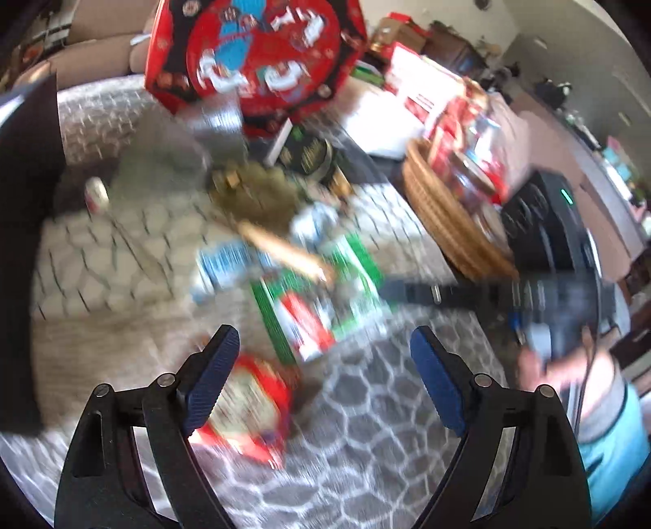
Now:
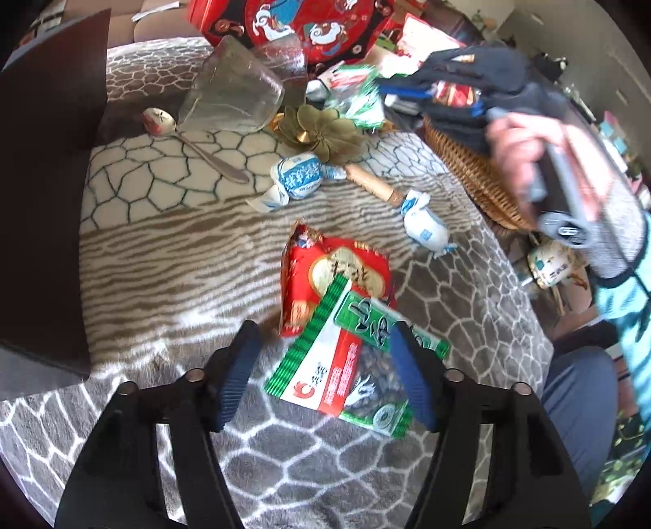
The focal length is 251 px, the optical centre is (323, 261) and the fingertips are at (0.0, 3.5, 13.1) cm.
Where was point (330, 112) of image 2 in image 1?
[274, 179]
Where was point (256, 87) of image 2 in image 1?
[183, 161]
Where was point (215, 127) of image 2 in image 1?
[147, 206]
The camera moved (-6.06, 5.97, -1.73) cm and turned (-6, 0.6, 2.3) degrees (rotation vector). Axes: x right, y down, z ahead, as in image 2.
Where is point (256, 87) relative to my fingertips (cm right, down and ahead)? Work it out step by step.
In image 1: (183, 161)
Lens distortion: too large to triangulate
Depth by eye ~ 15.9 cm
Right of the camera ~ -5.3 cm
Down from the camera ~ -13.8 cm
From the fingertips = (right, down, depth) - fingertips = (-5.3, -13.8, 15.9) - (0.0, 3.5, 13.1) = (-5.3, -17.3, 2.8) cm
Between the fingers? no
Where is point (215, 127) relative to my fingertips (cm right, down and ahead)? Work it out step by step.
In image 1: (147, 206)
Lens distortion: too large to triangulate
Depth by eye ~ 17.2 cm
Right of the camera ~ -8.9 cm
Down from the camera ~ -11.0 cm
From the fingertips = (right, down, depth) - fingertips = (-8.9, -11.0, 17.2) - (0.0, 3.5, 13.1) = (-8.9, -14.5, 4.1) cm
Between the fingers? no
